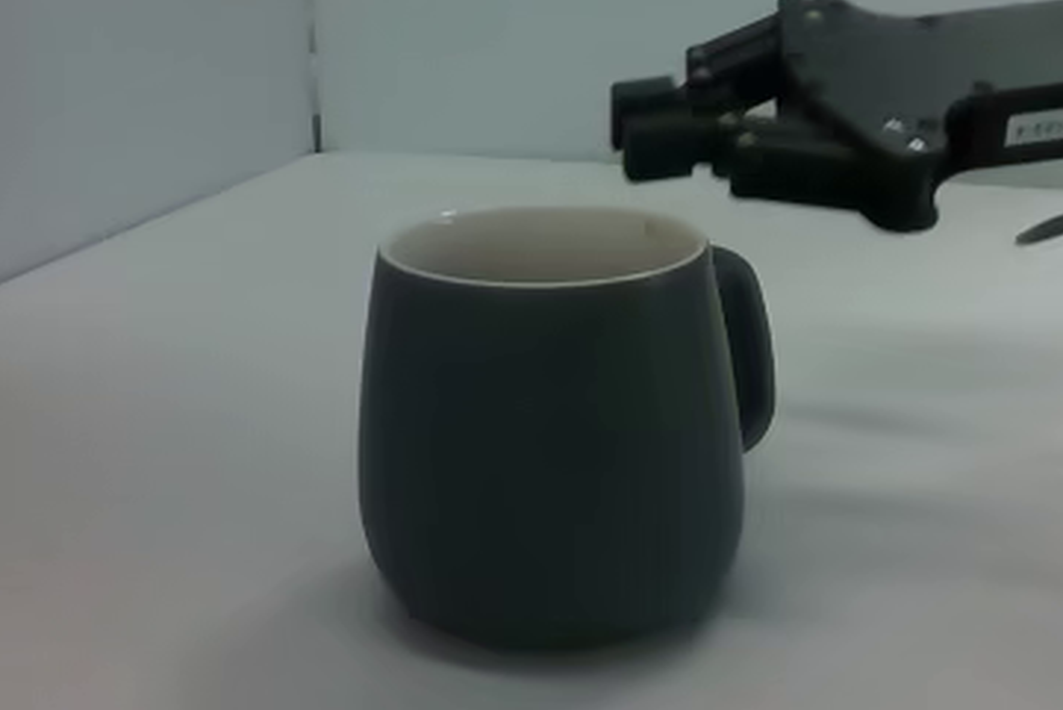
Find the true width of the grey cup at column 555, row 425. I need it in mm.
91 mm

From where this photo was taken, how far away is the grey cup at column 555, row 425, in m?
0.398 m

